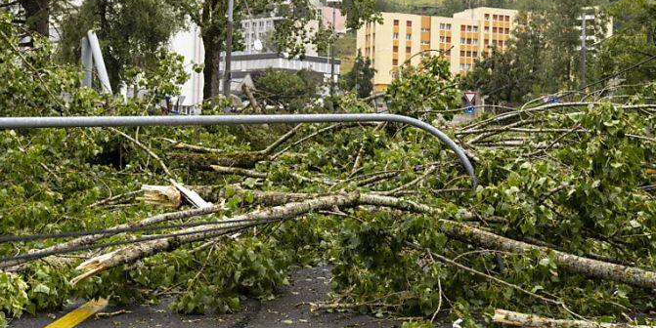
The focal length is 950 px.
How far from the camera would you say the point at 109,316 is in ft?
18.8

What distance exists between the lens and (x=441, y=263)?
600 cm

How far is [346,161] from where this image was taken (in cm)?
896

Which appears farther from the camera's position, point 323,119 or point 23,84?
point 23,84

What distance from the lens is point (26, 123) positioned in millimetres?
3504

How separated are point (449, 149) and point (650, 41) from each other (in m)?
47.1

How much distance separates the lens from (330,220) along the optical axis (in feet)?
21.6

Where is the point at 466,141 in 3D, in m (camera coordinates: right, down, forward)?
(1.21, -0.20, 8.26)

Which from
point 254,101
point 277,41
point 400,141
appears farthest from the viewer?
point 277,41

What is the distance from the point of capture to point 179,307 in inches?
230

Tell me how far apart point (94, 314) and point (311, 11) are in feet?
83.4

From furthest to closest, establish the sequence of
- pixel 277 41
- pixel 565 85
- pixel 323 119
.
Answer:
1. pixel 565 85
2. pixel 277 41
3. pixel 323 119

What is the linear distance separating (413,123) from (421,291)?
1.35 meters

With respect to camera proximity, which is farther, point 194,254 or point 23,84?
point 23,84

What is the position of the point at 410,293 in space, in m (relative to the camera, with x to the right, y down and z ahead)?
(0.51, 0.80, 5.84)

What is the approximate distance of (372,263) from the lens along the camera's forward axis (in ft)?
19.8

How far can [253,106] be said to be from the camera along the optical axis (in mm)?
16275

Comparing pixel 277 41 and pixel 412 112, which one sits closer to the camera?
pixel 412 112

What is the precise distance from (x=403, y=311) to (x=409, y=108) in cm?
362

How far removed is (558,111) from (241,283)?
157 inches

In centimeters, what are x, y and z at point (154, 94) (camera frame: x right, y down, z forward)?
(-198, -80, 1086)

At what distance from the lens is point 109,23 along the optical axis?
36.0 m

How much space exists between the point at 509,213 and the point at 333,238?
1428 mm
